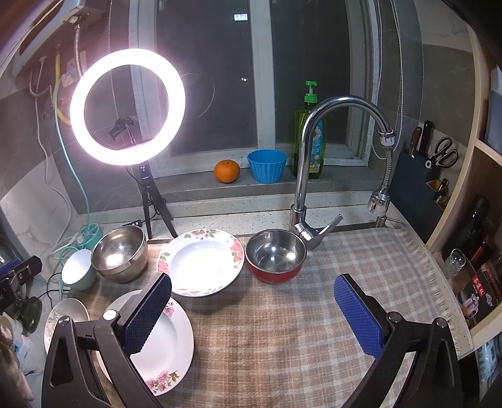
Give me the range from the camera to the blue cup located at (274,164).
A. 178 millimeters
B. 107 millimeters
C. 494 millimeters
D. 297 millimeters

C

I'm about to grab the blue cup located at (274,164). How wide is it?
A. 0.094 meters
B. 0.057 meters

A

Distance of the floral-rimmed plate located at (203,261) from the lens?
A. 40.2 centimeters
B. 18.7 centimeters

A

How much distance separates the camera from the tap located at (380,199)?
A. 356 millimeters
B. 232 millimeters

A

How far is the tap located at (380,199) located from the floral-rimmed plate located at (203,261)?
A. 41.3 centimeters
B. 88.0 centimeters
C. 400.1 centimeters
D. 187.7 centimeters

A

